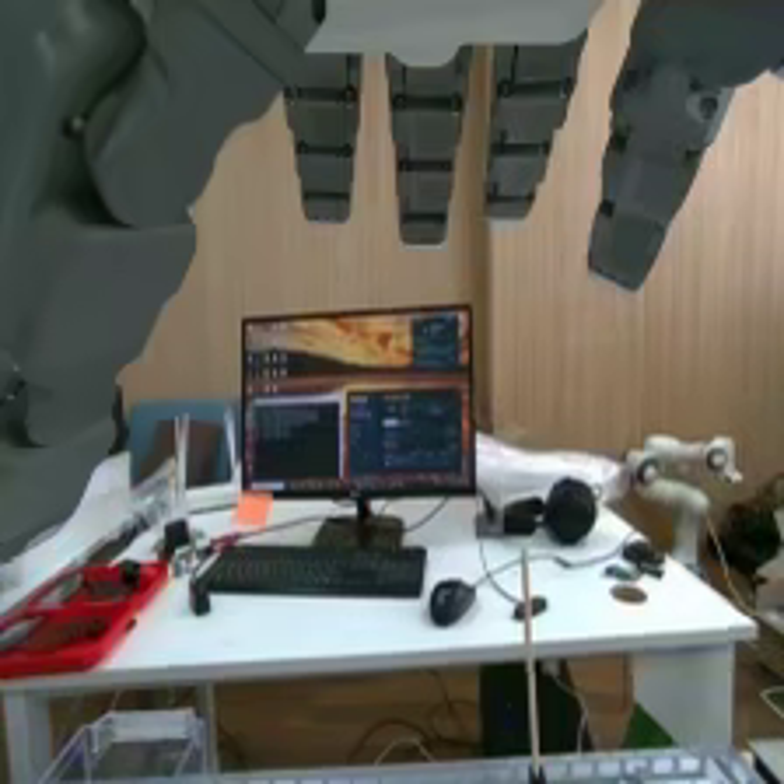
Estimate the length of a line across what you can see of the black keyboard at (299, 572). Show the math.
Physical size ≈ 41.7 cm
Edge pixels: (208, 572), (421, 572)
Apparent size = 421 − 208 = 213 px
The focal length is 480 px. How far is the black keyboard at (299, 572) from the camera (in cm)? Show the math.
Depth = focal length × physical size ÷ apparent size = 480 × 41.7 ÷ 213 = 94.0 cm
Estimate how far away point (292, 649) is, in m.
0.724
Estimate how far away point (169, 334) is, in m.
2.580
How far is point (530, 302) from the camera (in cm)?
246.2
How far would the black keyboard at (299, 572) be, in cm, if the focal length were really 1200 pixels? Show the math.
Depth = focal length × physical size ÷ apparent size = 1200 × 41.7 ÷ 213 = 234.9 cm
